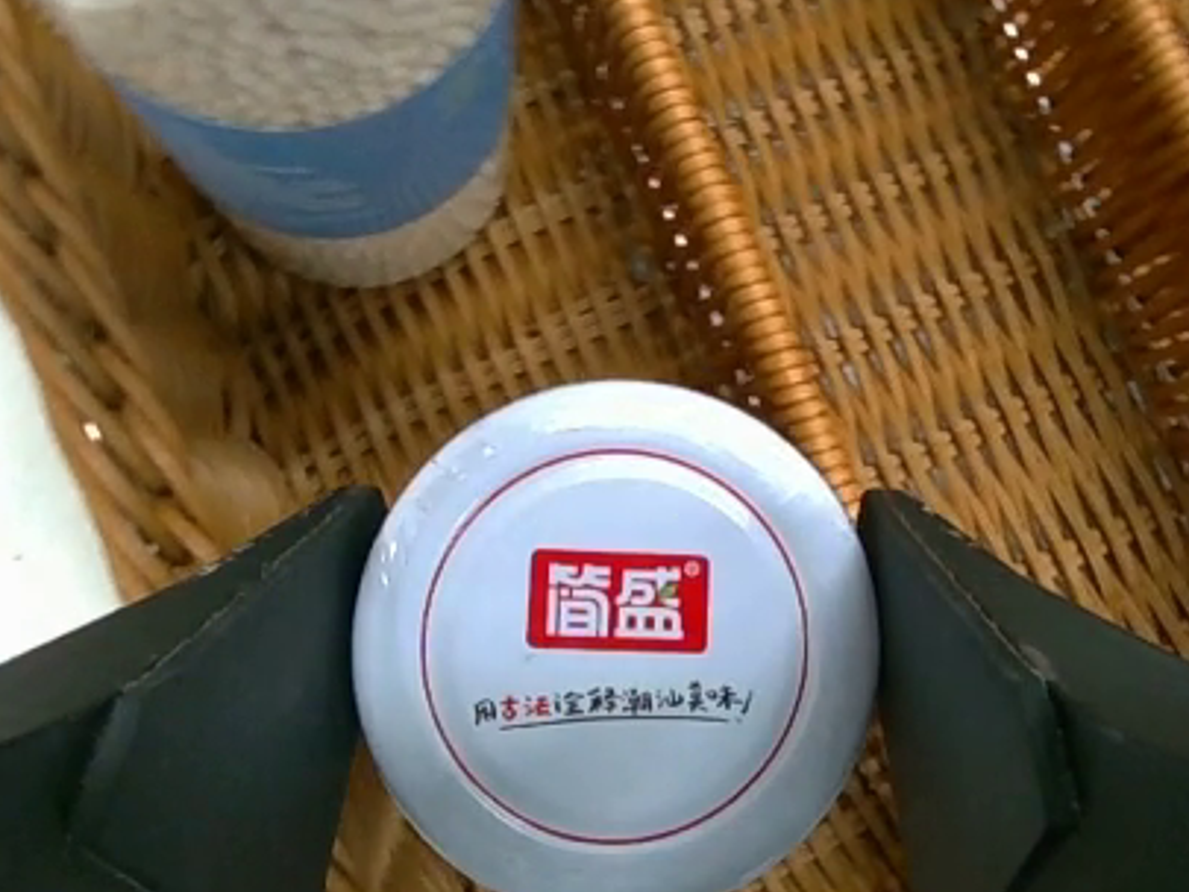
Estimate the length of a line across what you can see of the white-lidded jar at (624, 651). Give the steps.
Real size ≈ 5.6 cm
Opposite edges: (356, 651), (876, 651)
Apparent size = 876 − 356 = 520 px
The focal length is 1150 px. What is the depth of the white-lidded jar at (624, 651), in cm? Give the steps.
Depth = focal length × real size ÷ apparent size = 1150 × 5.6 ÷ 520 = 12.4 cm
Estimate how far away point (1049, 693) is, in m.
0.081
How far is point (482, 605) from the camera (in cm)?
11.8
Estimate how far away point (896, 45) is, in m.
0.245
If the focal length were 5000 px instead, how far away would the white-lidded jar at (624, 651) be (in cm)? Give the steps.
Depth = focal length × real size ÷ apparent size = 5000 × 5.6 ÷ 520 = 53.8 cm
